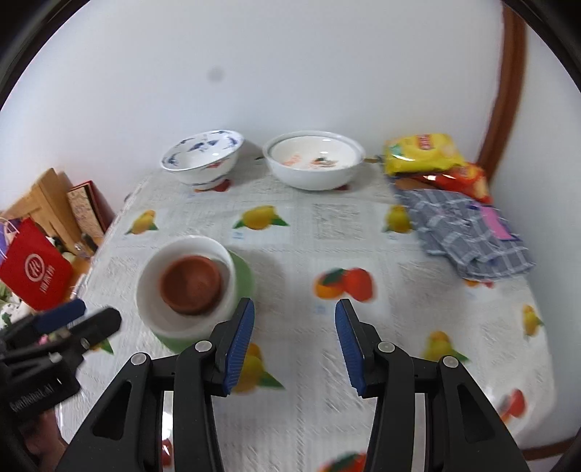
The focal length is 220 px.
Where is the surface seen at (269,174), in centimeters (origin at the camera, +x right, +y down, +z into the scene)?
(-5.5, -15.8, 46.4)

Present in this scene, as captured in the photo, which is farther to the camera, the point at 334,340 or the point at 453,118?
the point at 453,118

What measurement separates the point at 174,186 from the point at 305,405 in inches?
19.49

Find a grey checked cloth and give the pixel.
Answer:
(468, 228)

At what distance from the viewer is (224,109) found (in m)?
0.426

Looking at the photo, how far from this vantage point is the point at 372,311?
10.49 inches

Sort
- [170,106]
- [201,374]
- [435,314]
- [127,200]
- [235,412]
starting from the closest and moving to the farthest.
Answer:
[201,374] → [235,412] → [435,314] → [170,106] → [127,200]

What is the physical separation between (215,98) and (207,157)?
5.71 inches

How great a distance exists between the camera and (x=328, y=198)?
399 millimetres

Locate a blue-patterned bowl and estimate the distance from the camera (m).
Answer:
(203, 153), 0.471 m

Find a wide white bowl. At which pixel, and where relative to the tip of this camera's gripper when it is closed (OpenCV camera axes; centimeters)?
(313, 159), offset (4.2, -23.5, 35.0)

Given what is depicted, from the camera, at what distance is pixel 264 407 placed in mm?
194

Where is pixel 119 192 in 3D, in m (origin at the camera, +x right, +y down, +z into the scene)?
(-0.588, -0.183, 0.564)

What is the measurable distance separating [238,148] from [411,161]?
352 mm

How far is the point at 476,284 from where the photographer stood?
0.279 meters

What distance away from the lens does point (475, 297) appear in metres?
0.265

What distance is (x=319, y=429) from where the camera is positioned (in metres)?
0.177

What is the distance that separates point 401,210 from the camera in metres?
0.378

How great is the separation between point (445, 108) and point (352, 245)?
1.528 feet

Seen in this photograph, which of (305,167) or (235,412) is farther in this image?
(305,167)

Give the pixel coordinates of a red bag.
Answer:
[35, 271]
